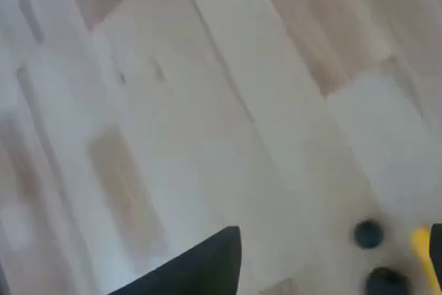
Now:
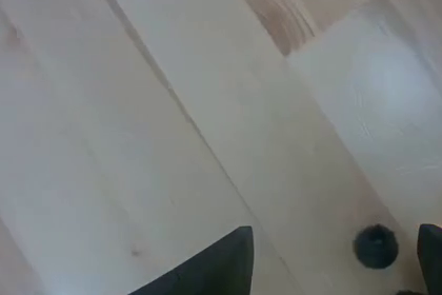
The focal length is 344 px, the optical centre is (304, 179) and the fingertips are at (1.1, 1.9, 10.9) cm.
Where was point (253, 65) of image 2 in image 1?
[302, 101]
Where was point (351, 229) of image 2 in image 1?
[351, 220]
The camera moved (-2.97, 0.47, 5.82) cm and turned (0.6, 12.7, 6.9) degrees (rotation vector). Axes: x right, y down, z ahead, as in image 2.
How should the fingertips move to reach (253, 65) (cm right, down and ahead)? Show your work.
In image 1: (302, 101)
Lens distortion: small
Without the rotation = (302, 101) rotated by (-0.6, -12.7, -6.9) degrees = (215, 108)
Shift in y = 108 - 65 = 43 px
Pixels from centre = 108 - 179 = -71 px
Depth = (focal length * move down - pixels from centre * move ahead) / shift = (344 * 0.47 - (-71) * 5.82) / 43 = (161.68 - (-413.22)) / 43 = 574.9 / 43 = 13.4 cm
Right of the camera = (x - centre x) * depth / focal length = (253 - 304) * 13.4 / 344 = -2.0 cm
Down from the camera = (y - centre y) * depth / focal length = (65 - 179) * 13.4 / 344 = -4.4 cm
From the fingertips = (right, down, depth) - fingertips = (-2.0, -4.4, 13.4) - (1.1, 1.9, 10.9) = (-3.1, -6.3, 2.5) cm
Between the fingers? no
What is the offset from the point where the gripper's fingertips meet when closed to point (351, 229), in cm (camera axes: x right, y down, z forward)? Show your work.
In image 1: (351, 220)
Lens distortion: small
Without the rotation = (351, 220) rotated by (-0.6, -12.7, -6.9) degrees = (279, 222)
Shift in x = 279 - 351 = -72 px
Pixels from centre = 279 - 304 = -25 px
Depth = (focal length * move right - pixels from centre * move ahead) / shift = (344 * (-2.97) - (-25) * 5.82) / (-72) = (-1021.68 - (-145.5)) / (-72) = -876.18 / (-72) = 12.2 cm
Right of the camera = (x - centre x) * depth / focal length = (351 - 304) * 12.2 / 344 = 1.7 cm
Down from the camera = (y - centre y) * depth / focal length = (229 - 179) * 12.2 / 344 = 1.8 cm
From the fingertips = (right, down, depth) - fingertips = (1.7, 1.8, 12.2) - (1.1, 1.9, 10.9) = (0.6, -0.1, 1.3) cm
Between the fingers? maybe
